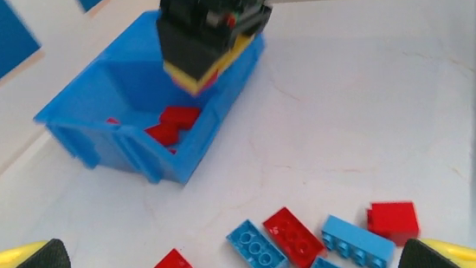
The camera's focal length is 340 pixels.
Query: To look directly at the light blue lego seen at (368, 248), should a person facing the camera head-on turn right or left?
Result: Left
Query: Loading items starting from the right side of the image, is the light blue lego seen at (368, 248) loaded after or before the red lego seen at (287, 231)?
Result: Before
